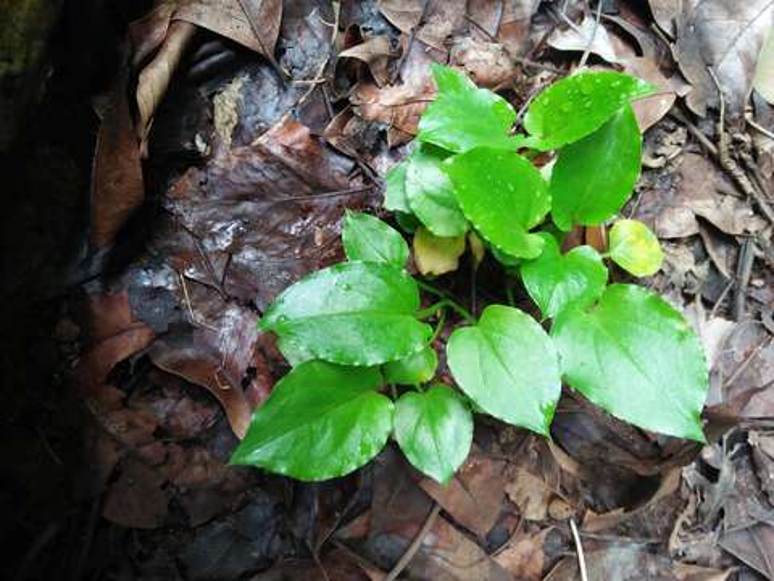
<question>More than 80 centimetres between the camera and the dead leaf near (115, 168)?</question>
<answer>Nope.</answer>
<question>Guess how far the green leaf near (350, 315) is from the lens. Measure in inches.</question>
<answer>About 13.2 inches from the camera.</answer>
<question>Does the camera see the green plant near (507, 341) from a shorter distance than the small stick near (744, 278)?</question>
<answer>Yep.</answer>
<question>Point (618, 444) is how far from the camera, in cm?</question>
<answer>It's about 39.5 centimetres away.</answer>
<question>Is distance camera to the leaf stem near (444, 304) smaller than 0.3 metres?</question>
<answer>Nope.</answer>
